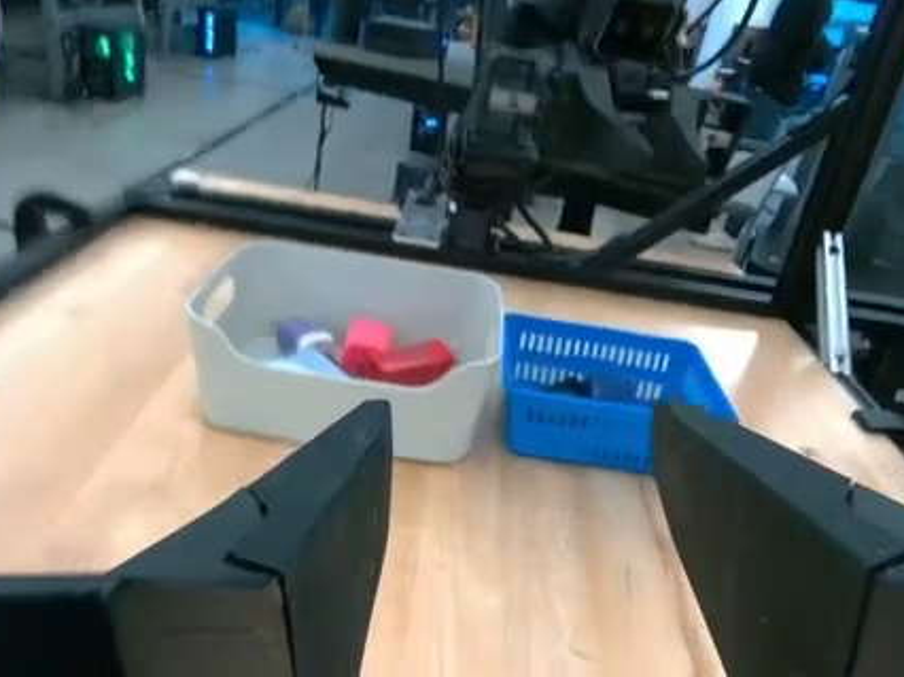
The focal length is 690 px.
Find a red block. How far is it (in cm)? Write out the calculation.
Pixel: (414, 366)
Endpoints: (370, 377), (454, 356)
Size in pixels = sqrt((454 - 370)^2 + (377 - 356)^2) = 87 px
Physical size ≈ 5.9 cm
Depth = focal length * physical size / size in pixels = 690 * 5.9 / 87 = 46.8 cm
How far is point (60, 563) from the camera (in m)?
0.331
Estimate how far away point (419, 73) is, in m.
1.097
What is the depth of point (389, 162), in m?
3.812
